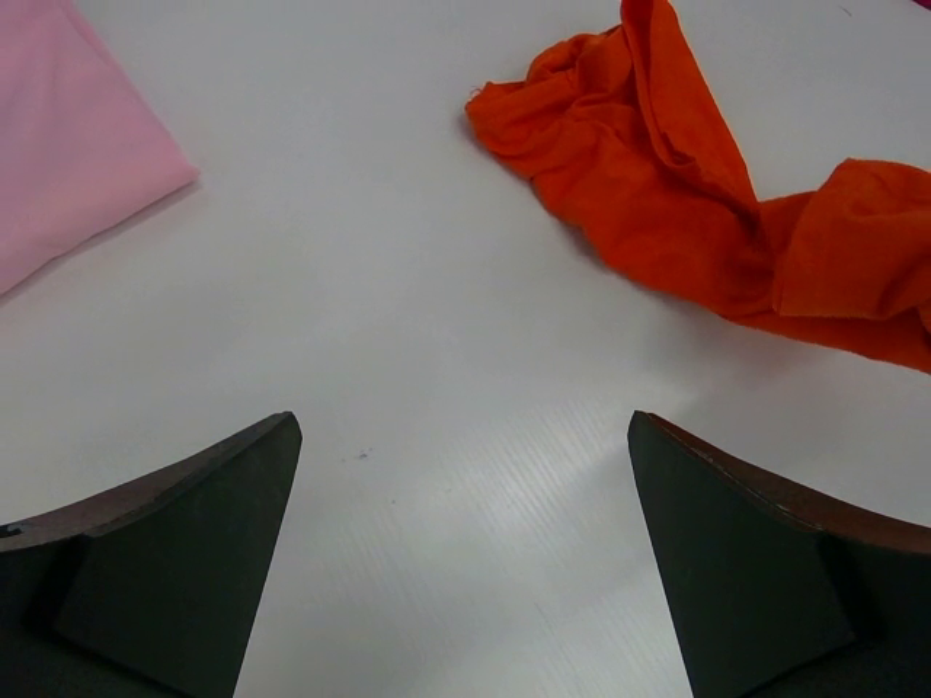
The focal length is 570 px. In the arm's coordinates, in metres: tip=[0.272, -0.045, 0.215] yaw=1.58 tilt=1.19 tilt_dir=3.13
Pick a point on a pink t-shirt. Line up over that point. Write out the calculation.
Pink t-shirt: pixel (89, 156)
Spot straight below the gripper: (444, 489)
Gap right in the picture: about -0.243 m
Gap up in the picture: about 0.214 m
Picture right, in the arm's axes = (cos(yaw), sin(yaw)) = (cos(1.58), sin(1.58)) = (-0.009, 1.000)
Picture up, in the arm's axes = (-sin(yaw), cos(yaw)) = (-1.000, -0.009)
Move = gap right * picture right + gap up * picture up = -0.243 * (-0.009, 1.000) + 0.214 * (-1.000, -0.009) = (-0.212, -0.245) m
Goal = tip + move = (0.272, -0.045) + (-0.212, -0.245) = (0.060, -0.290) m
Length of the move = sqrt((-0.212)^2 + (-0.245)^2) = 0.324 m
Lined up before moving (within 0.02 m)? 0.324 >= 0.02, so no
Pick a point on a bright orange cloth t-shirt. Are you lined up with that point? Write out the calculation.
Bright orange cloth t-shirt: pixel (613, 124)
Spot straight below the gripper: (444, 489)
Gap right in the picture: about 0.112 m
Gap up in the picture: about 0.245 m
Picture right, in the arm's axes = (cos(yaw), sin(yaw)) = (cos(1.58), sin(1.58)) = (-0.009, 1.000)
Picture up, in the arm's axes = (-sin(yaw), cos(yaw)) = (-1.000, -0.009)
Move = gap right * picture right + gap up * picture up = 0.112 * (-0.009, 1.000) + 0.245 * (-1.000, -0.009) = (-0.246, 0.110) m
Goal = tip + move = (0.272, -0.045) + (-0.246, 0.110) = (0.026, 0.065) m
Length of the move = sqrt((-0.246)^2 + 0.110^2) = 0.269 m
Lined up (within 0.02 m)? 0.269 >= 0.02, so no
